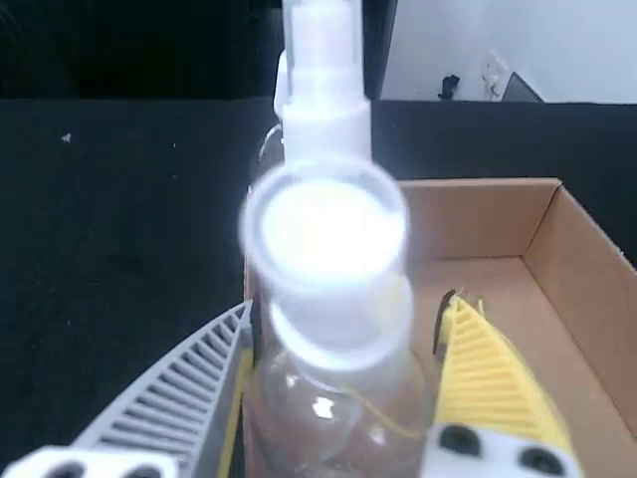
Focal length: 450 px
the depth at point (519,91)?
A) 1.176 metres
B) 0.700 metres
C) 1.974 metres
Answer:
A
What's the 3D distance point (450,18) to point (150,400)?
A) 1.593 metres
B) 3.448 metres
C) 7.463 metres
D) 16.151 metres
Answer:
A
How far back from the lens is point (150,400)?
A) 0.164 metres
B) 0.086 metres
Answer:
B
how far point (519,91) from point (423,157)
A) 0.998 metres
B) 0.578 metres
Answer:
A
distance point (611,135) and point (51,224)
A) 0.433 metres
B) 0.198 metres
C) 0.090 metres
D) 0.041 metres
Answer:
A
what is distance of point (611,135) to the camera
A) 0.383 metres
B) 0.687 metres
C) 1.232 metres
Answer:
A
